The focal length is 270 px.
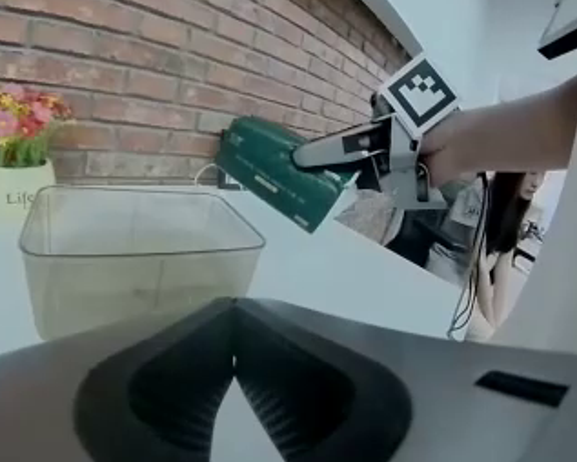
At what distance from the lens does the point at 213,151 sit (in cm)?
64.6

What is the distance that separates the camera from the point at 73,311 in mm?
179

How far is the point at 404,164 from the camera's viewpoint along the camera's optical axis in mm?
276

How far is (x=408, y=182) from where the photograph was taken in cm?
29.5

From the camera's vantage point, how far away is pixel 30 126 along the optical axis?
0.229 meters

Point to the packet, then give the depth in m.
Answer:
(281, 173), 0.316 m

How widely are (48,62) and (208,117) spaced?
0.364 meters

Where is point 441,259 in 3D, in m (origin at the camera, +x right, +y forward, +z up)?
(0.593, 1.057, -0.125)

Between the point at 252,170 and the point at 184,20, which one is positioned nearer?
the point at 252,170

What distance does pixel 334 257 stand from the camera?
1.673 ft

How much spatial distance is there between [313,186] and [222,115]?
0.423 metres

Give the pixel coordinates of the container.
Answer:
(139, 253)

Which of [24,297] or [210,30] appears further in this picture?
[210,30]

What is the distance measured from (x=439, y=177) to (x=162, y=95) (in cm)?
51.4

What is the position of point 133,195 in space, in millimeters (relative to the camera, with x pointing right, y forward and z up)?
(-178, 284, 36)

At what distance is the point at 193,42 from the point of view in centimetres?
46.4

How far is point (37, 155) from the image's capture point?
0.279 meters

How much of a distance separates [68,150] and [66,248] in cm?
25.8
